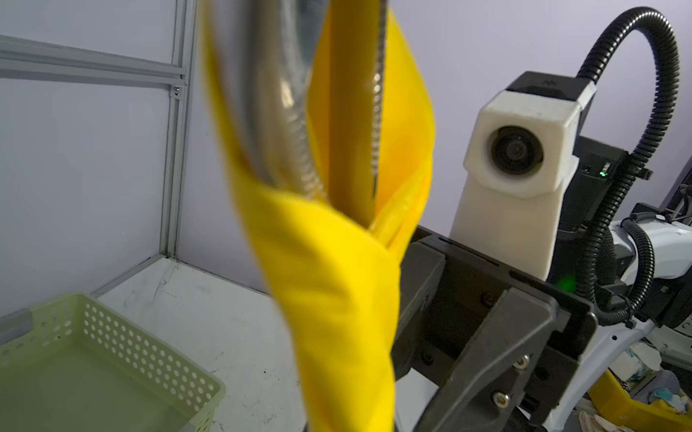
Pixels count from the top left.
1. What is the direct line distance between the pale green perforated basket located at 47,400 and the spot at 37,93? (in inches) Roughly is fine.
about 15 in
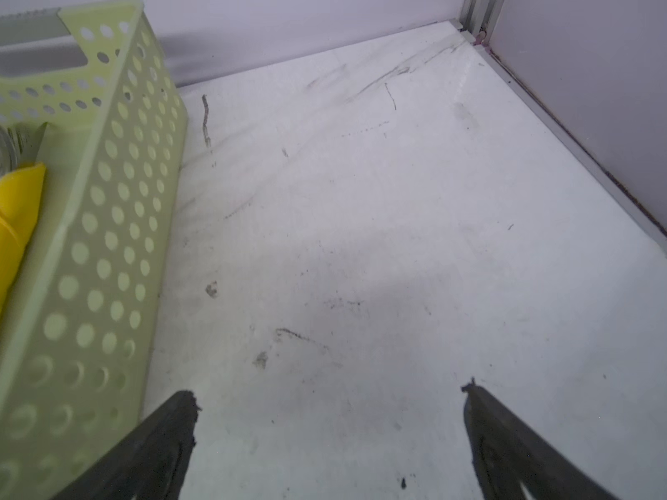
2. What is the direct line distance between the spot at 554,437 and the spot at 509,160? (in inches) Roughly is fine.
about 7 in
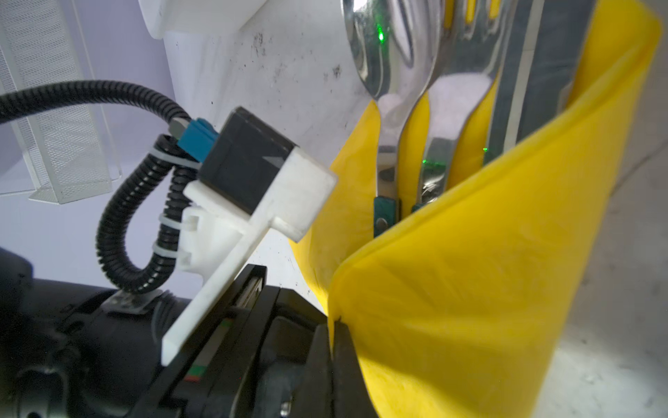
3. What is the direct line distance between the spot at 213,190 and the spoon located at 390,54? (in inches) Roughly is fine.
about 3 in
